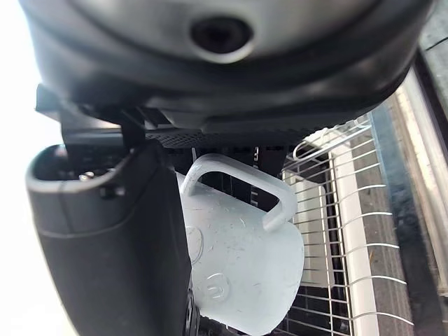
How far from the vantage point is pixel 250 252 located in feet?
0.351

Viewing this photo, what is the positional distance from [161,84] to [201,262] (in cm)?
8.3

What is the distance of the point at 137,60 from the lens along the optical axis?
1.71 inches

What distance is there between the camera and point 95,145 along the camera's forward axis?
50mm

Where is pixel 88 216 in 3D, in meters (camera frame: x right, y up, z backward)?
(-0.028, -0.008, -0.044)

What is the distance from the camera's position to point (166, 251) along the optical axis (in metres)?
0.062

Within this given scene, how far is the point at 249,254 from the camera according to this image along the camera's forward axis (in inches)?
4.20

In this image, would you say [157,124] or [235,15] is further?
[157,124]

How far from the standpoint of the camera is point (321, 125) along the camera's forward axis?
0.209 feet

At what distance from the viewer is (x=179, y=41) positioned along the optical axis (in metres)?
0.041

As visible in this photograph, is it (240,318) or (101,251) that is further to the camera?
(240,318)

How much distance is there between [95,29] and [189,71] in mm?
18

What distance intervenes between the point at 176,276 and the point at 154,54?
64mm

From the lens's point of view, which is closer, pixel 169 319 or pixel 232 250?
pixel 169 319

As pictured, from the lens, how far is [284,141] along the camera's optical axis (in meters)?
0.089

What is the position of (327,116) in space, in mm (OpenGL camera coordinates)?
(28, 16, -58)

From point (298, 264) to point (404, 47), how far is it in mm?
96
